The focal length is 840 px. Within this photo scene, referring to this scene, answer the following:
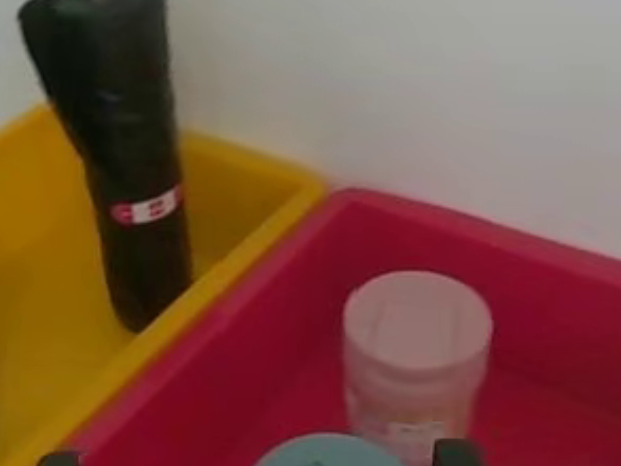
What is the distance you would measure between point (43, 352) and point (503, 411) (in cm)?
21.3

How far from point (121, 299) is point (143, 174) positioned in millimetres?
71

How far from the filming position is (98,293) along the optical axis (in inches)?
16.67

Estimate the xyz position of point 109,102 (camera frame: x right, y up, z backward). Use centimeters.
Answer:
(-7.8, 5.0, -32.1)

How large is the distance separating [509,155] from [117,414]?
18.2 centimetres

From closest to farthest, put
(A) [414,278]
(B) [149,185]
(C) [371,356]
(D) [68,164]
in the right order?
(C) [371,356] < (A) [414,278] < (B) [149,185] < (D) [68,164]

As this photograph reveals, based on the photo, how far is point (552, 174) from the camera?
1.100 feet

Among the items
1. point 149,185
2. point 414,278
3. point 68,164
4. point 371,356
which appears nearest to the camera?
point 371,356

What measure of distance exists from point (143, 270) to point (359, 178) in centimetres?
10.6

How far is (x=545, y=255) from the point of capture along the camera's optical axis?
0.34m

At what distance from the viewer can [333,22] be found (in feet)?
1.15

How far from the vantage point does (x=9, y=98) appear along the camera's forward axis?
484 millimetres

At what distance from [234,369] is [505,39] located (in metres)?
0.16

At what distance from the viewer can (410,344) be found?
278 mm

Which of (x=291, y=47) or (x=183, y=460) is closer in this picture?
(x=183, y=460)

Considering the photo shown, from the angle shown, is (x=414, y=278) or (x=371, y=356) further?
(x=414, y=278)

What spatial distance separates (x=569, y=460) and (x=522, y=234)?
3.63 inches

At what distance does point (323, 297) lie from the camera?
373 millimetres

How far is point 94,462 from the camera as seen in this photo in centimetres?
25.8

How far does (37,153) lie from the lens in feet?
1.45

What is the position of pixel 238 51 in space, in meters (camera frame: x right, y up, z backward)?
(-0.033, 0.082, -0.383)

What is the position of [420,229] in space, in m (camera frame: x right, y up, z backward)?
(0.045, 0.001, -0.358)

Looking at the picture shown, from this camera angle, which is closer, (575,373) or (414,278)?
(414,278)
